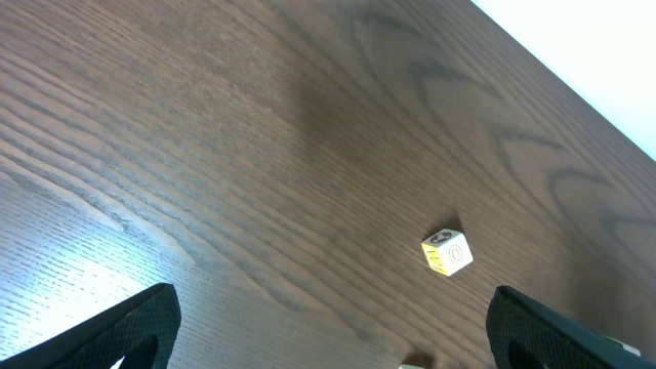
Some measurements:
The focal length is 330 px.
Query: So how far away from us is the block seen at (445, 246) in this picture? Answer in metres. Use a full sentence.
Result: The distance from the camera to the block seen at (445, 246) is 0.304 metres.
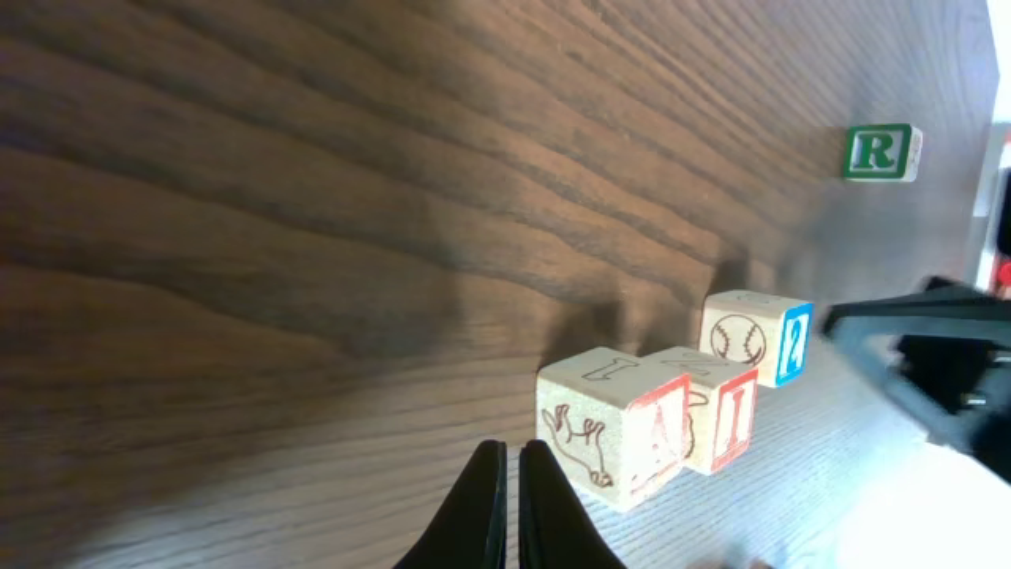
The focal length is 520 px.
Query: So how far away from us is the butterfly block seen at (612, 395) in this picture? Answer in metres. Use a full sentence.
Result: The distance from the camera to the butterfly block seen at (612, 395) is 0.125 metres.
